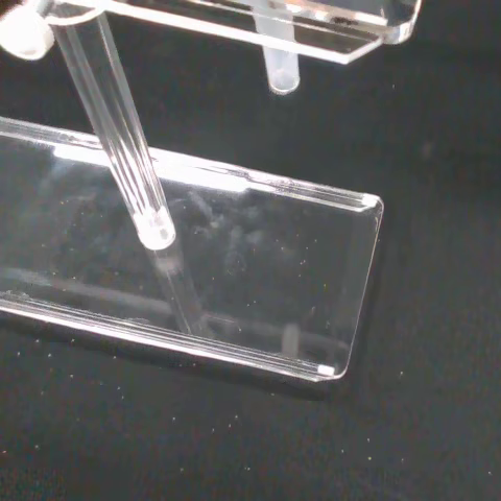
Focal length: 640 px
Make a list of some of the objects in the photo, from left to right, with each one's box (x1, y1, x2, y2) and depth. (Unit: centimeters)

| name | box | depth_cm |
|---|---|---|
| clear plastic test tube | [49, 2, 175, 250] | 18.4 |
| clear plastic test tube | [253, 0, 300, 95] | 35.3 |

